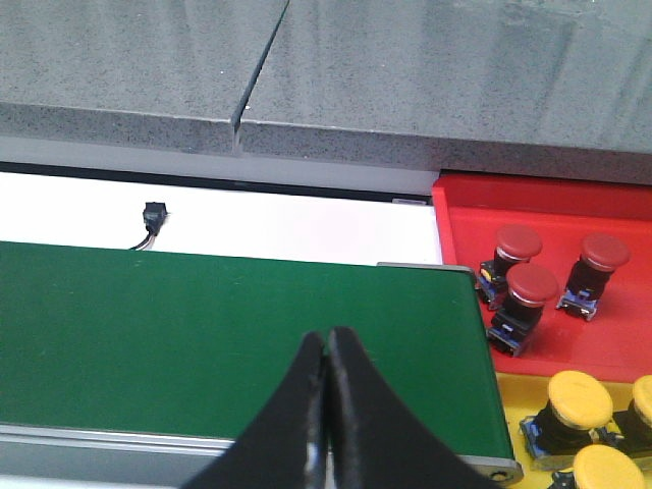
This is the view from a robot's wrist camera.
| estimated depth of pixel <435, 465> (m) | 0.065 |
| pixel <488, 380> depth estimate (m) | 0.330 |
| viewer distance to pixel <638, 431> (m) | 0.325 |
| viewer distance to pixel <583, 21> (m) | 0.792 |
